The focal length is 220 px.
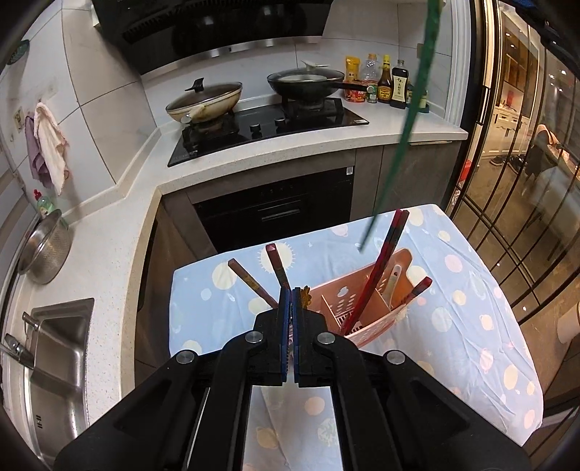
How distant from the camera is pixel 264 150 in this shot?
2.126ft

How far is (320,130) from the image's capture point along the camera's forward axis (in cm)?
71.4

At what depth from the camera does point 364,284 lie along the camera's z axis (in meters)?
0.273

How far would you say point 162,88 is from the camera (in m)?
0.795

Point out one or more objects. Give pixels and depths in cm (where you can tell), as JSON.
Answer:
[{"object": "pink slotted utensil holder", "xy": [348, 301], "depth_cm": 29.1}, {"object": "white spoon", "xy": [393, 281], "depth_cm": 29.4}, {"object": "steel colander", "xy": [45, 250]}, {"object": "lidded wok", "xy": [204, 101], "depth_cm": 63.0}, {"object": "L-shaped counter", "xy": [119, 232], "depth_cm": 46.9}, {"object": "black pan", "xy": [306, 82], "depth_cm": 67.1}]

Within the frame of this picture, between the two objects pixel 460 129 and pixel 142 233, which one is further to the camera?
pixel 460 129

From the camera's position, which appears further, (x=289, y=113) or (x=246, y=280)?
(x=289, y=113)

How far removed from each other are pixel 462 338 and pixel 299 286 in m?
0.333

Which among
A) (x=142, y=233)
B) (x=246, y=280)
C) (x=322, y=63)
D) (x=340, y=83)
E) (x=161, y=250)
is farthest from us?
(x=322, y=63)

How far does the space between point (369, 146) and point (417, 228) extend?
378mm

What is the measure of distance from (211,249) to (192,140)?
0.451 m

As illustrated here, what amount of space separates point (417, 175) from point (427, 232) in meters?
0.560

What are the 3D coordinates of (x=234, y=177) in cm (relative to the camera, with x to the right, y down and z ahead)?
(-17.7, -18.3, 67.7)

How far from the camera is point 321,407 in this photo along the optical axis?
0.255 m

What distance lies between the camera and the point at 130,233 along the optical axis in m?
0.461

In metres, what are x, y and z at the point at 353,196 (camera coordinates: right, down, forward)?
(0.257, -0.159, 0.875)

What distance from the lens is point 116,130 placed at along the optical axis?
55.1 centimetres

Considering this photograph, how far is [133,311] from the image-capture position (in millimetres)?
349
